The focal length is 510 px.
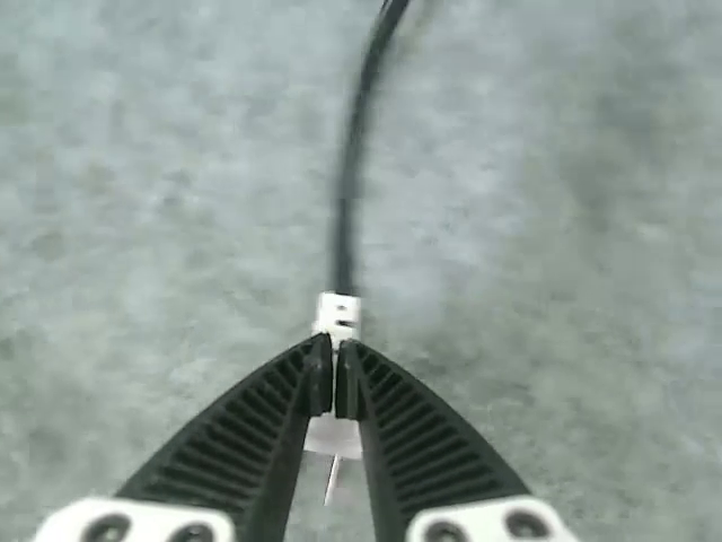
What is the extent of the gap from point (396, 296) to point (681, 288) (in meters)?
0.087

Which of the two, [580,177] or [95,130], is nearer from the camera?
[95,130]

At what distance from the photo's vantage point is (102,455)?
0.132m

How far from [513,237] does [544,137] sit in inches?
1.12

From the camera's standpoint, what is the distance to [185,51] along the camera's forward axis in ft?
0.405

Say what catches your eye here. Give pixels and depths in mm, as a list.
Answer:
- white two-prong plug [337,317]: 136 mm

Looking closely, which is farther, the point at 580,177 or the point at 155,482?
the point at 580,177

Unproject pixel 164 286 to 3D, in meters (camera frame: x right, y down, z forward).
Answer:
(-0.048, 0.005, 0.129)

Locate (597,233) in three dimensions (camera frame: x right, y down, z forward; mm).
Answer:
(69, -9, 146)

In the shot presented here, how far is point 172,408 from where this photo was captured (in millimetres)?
133

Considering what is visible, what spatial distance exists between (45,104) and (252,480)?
3.87 inches

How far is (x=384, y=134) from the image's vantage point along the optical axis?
0.133 meters

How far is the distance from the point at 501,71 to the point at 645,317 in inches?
3.26

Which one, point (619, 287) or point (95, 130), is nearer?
point (95, 130)

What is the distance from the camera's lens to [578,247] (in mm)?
145

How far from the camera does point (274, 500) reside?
88 millimetres

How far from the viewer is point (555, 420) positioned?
0.150m

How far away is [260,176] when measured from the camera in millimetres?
129
